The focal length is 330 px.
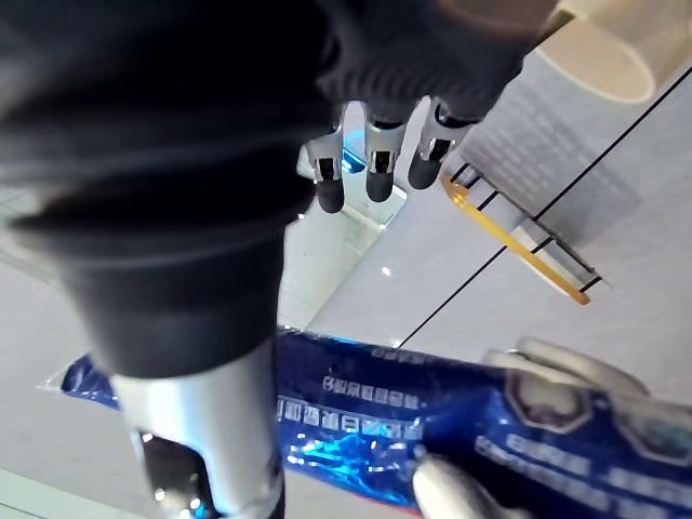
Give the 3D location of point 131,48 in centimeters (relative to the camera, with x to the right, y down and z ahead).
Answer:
(-2.6, -2.9, 4.2)

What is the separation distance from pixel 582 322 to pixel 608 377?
65.0 cm

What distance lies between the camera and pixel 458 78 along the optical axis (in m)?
0.067

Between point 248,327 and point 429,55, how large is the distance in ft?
0.217

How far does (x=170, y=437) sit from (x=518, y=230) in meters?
0.616

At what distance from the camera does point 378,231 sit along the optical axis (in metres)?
0.609

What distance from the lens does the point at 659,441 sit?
97mm

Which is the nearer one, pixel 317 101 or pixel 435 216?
pixel 317 101

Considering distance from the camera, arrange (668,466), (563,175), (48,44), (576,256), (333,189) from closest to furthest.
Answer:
(48,44) < (668,466) < (333,189) < (563,175) < (576,256)

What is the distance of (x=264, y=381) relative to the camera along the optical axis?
0.279 feet

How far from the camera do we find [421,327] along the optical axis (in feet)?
2.207

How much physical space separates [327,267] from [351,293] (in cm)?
7.4

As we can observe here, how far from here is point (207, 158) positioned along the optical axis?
0.172 ft

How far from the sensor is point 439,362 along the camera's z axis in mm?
127

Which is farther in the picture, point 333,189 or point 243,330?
point 333,189

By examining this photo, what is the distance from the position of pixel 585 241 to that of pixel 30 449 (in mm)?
1362

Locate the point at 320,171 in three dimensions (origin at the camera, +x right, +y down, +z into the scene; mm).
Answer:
(-8, -56, 182)

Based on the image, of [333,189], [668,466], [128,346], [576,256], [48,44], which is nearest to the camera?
[48,44]

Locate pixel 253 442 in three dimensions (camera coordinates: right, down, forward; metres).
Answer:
(-0.021, 0.045, 0.086)

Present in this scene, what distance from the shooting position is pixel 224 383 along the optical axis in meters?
0.076

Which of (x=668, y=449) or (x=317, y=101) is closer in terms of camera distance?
(x=317, y=101)

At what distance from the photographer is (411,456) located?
0.118 metres

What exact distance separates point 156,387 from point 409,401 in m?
0.086
